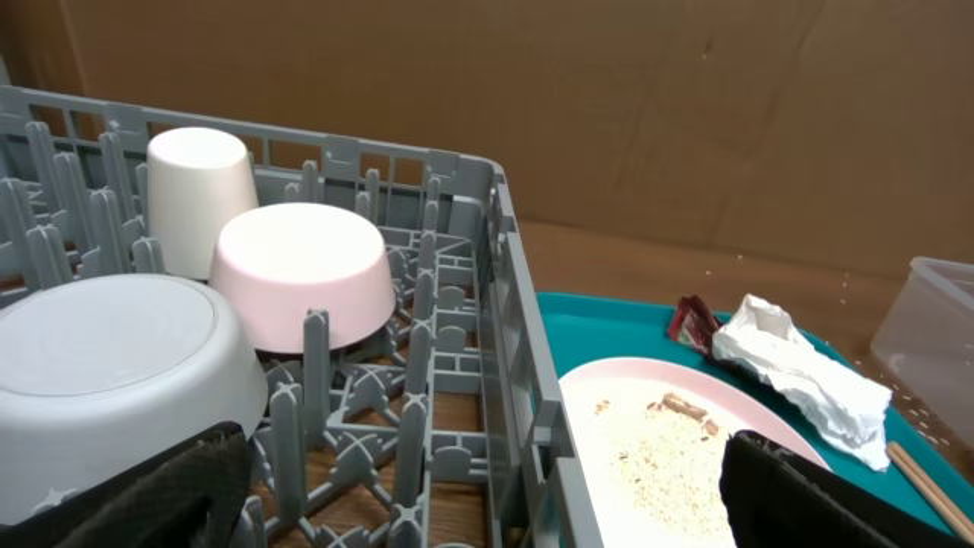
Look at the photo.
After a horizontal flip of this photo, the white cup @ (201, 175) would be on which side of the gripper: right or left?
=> right
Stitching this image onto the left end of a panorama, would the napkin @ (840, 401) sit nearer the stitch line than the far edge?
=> yes
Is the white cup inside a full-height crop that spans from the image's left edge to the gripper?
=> yes
